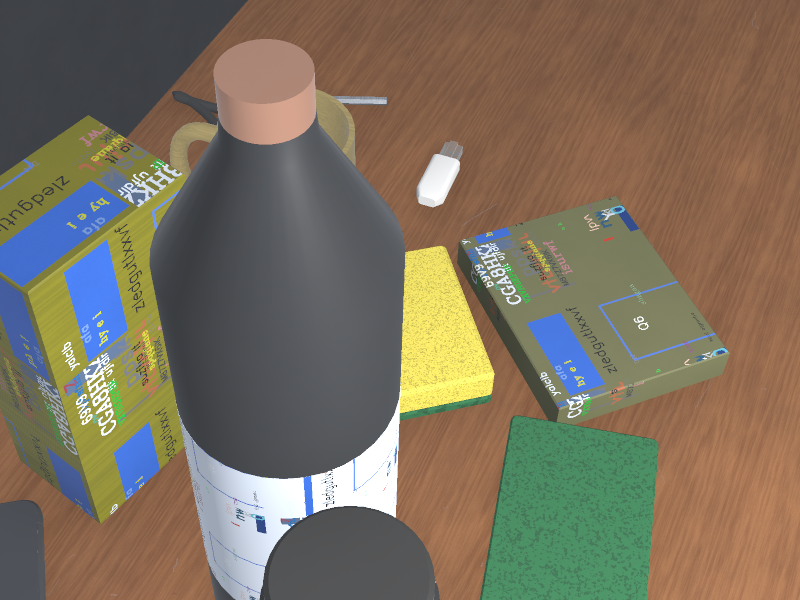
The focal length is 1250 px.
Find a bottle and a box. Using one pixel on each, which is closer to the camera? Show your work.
Bottle: pixel (279, 318), depth: about 40.0 cm
Box: pixel (589, 311), depth: about 69.3 cm
Comparison: 40.0 < 69.3
Closer to the camera: bottle
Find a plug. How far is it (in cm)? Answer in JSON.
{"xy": [439, 175], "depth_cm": 77.4}
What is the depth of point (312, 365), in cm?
41.3
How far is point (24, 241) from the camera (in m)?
0.506
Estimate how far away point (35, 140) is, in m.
1.327
